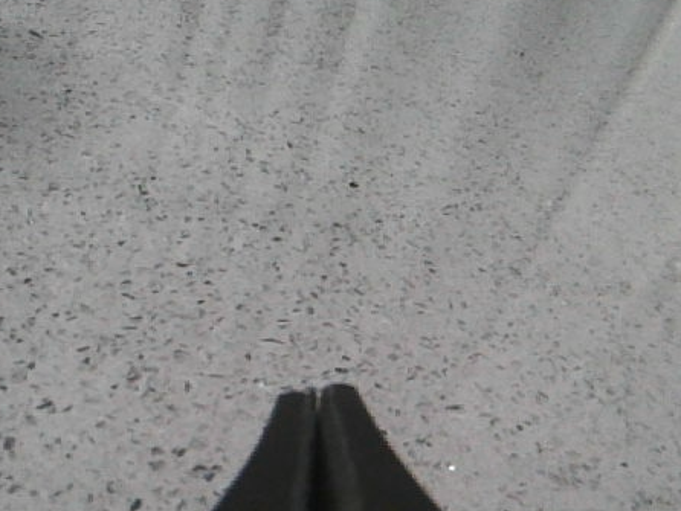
Q: From the camera, how far is the surface at column 585, row 96 (inches)?
A: approx. 14.1 in
Q: Depth to the surface at column 176, row 224, please. In inches, please.
A: approx. 8.1 in
Q: Work out how far the surface at column 645, row 296 is from the camera's viewpoint. In inches, please.
A: approx. 9.4 in
Q: Can you tell how far the surface at column 86, row 113 is from the camera (inches)?
A: approx. 9.4 in
Q: How far do you reckon the surface at column 86, row 113 is from the surface at column 645, row 296 (inches)?
A: approx. 7.3 in
Q: Note to self: check how much farther the surface at column 608, row 453 is from the camera than the surface at column 364, row 447. In inches, please.
A: approx. 3.5 in
Q: What's the depth to the surface at column 333, row 179 (inches)?
A: approx. 9.7 in
